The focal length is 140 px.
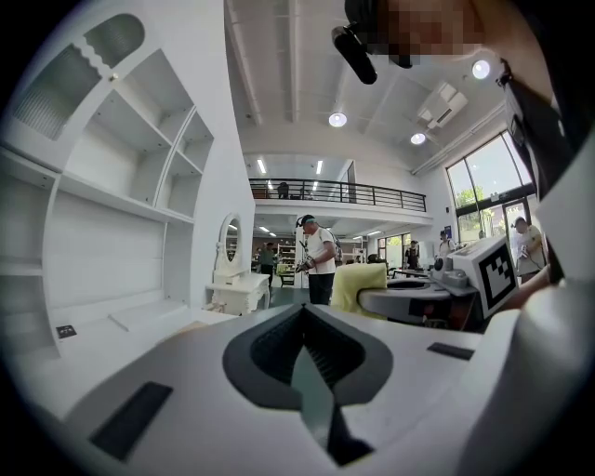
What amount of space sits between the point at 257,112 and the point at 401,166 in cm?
578.7

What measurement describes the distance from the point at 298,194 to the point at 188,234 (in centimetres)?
428.8

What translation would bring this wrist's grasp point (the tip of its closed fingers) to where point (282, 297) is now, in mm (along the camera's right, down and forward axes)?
(-435, 1408, 3159)

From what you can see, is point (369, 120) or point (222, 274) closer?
point (222, 274)

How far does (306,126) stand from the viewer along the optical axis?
4.319 meters

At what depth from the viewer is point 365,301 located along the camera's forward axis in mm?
146

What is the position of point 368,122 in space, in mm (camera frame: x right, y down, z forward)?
(2387, -4000, 3763)

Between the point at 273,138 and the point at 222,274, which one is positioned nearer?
the point at 222,274

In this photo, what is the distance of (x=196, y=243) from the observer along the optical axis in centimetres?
105.1

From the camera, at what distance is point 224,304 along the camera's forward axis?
1.061 m

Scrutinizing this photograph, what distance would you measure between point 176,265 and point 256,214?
406.7 cm

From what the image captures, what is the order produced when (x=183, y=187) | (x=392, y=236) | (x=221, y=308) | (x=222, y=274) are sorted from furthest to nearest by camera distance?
(x=392, y=236) → (x=222, y=274) → (x=221, y=308) → (x=183, y=187)

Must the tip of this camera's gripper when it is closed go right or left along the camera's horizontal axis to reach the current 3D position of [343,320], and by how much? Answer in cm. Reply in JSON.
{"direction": "right", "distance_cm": 1.9}

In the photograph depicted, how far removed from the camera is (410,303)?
0.375ft

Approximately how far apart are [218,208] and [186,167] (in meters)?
0.772

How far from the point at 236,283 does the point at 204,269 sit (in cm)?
37.9

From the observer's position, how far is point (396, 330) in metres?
0.056

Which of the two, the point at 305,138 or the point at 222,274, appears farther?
the point at 305,138

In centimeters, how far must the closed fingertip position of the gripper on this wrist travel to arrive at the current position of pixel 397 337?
7.1

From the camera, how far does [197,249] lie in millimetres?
1067

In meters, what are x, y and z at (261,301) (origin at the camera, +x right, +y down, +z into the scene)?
(-0.555, 0.942, 1.914)

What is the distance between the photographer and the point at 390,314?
125 millimetres

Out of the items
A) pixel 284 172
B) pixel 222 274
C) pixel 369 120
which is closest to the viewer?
pixel 222 274

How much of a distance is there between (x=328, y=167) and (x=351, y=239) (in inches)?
135.67

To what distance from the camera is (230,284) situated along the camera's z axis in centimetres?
129.9

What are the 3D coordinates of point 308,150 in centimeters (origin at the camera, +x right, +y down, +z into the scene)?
(29.8, -304.4, 441.9)

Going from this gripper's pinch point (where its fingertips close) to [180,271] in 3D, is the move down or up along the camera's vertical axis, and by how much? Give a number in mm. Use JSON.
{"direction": "down", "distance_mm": 156}
